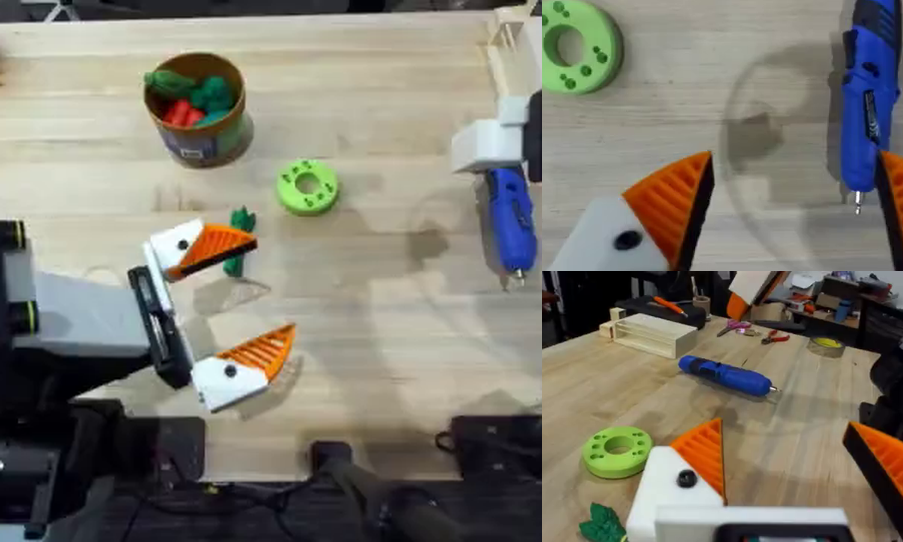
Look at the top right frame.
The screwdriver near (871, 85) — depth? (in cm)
around 32 centimetres
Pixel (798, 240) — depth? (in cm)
around 38 centimetres
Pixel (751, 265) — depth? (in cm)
around 39 centimetres
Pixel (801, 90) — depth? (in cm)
around 36 centimetres
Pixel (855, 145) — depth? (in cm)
around 32 centimetres
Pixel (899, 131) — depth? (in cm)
around 35 centimetres
